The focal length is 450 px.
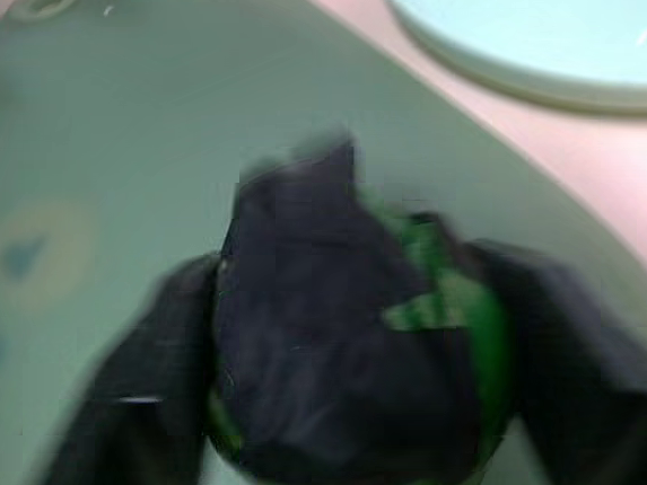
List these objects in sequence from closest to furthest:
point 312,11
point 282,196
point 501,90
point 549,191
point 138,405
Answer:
point 138,405 → point 282,196 → point 549,191 → point 501,90 → point 312,11

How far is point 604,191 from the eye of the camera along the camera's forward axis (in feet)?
0.457

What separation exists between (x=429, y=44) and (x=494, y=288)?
0.137 m

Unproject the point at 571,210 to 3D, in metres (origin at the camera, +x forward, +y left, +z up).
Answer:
(0.135, -0.074, 0.010)

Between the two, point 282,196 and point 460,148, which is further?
point 460,148

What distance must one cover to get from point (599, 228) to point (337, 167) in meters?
0.090

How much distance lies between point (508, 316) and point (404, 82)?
122mm

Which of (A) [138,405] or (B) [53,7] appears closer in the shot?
(A) [138,405]

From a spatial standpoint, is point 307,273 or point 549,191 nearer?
point 307,273

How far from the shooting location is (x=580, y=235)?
0.425 feet

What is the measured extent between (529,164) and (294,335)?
0.116 m

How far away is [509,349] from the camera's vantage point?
0.073 metres

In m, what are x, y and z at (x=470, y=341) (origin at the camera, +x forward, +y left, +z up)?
(0.065, -0.021, -0.014)

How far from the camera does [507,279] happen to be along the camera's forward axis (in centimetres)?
7.9

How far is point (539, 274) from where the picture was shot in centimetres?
7.4

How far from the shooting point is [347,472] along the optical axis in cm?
5.8

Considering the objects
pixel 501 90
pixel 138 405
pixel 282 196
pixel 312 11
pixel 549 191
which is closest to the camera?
pixel 138 405

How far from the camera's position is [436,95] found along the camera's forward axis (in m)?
0.168

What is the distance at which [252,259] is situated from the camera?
7.2 cm

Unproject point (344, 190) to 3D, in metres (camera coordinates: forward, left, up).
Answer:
(0.081, -0.004, 0.010)

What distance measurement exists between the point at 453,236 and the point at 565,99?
0.114m

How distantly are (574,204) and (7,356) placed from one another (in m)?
0.169

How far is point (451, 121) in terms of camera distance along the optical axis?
6.31 inches
